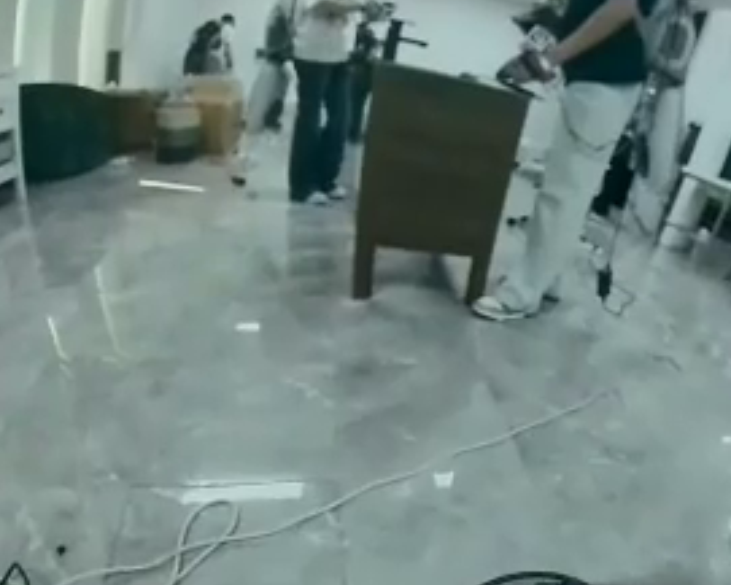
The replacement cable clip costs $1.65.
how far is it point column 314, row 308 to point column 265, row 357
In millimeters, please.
298

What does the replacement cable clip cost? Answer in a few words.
$1.65

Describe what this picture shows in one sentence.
It shows a room with a shiny grey floor, a pale cable lying across it, a brown wooden piece of furniture on legs, and people standing in the background.

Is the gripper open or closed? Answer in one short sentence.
I can't tell, because the gripper's jaws aren't clearly in view.

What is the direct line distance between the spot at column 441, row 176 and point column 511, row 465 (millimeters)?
887

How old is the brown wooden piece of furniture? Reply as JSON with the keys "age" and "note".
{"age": null, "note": "The photo can't show how old it is."}

